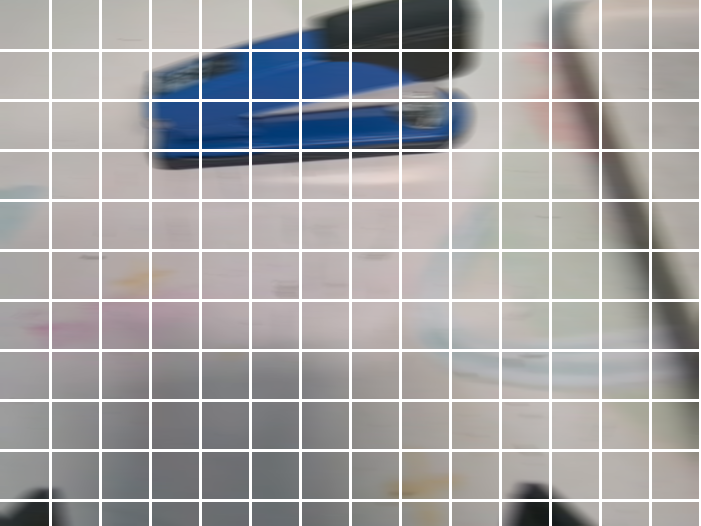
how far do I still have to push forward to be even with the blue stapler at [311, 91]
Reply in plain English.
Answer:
0.145 m ahead.
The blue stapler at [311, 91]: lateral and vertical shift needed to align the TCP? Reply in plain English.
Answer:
The offset is 0.014 m right and 0.050 m up.
